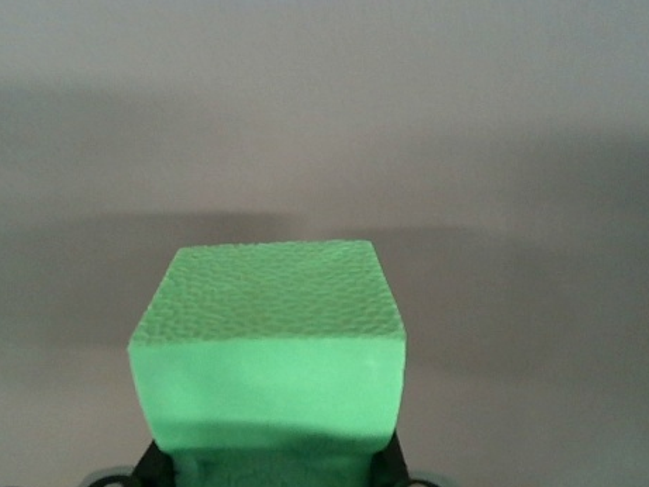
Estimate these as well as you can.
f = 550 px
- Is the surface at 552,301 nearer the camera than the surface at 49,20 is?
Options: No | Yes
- No
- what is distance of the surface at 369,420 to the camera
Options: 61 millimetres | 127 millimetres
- 127 millimetres
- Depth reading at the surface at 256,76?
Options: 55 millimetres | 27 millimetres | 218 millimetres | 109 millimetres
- 218 millimetres
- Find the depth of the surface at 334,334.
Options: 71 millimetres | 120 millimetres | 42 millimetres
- 120 millimetres
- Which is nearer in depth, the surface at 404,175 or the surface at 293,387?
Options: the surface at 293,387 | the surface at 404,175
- the surface at 293,387
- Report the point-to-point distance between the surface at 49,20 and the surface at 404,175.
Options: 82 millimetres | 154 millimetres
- 154 millimetres
